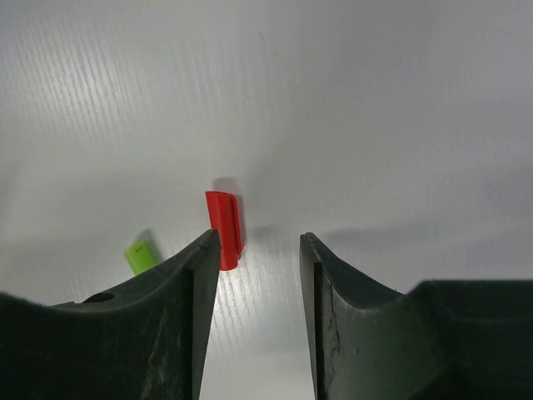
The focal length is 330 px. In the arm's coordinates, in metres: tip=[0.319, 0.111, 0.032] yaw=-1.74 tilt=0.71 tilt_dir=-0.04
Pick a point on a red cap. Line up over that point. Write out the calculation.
Red cap: pixel (224, 217)
Going straight down, the gripper lands at: (271, 221)
Gap right in the picture ~ -0.023 m
Gap up in the picture ~ 0.004 m
Picture right, in the arm's axes = (cos(yaw), sin(yaw)) = (cos(-1.74), sin(-1.74)) = (-0.168, -0.986)
Picture up, in the arm's axes = (-sin(yaw), cos(yaw)) = (0.986, -0.168)
Move = gap right * picture right + gap up * picture up = -0.023 * (-0.168, -0.986) + 0.004 * (0.986, -0.168) = (0.008, 0.022) m
Goal = tip + move = (0.319, 0.111) + (0.008, 0.022) = (0.327, 0.133) m
Length of the move = sqrt(0.008**2 + 0.022**2) = 0.023 m
Already lined up (within 0.02 m)? 0.023 >= 0.02, so no
